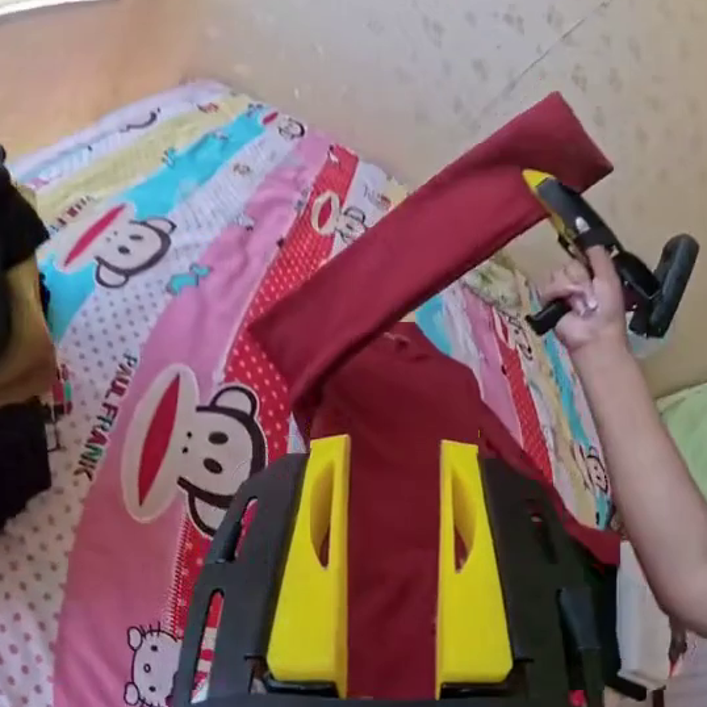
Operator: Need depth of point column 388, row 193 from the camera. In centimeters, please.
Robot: ~127.6 cm.
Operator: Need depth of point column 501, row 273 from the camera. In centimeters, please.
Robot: ~126.1 cm.
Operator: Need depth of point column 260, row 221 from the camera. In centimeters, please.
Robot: ~78.0 cm.
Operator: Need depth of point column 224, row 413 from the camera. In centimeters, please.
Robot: ~46.6 cm.
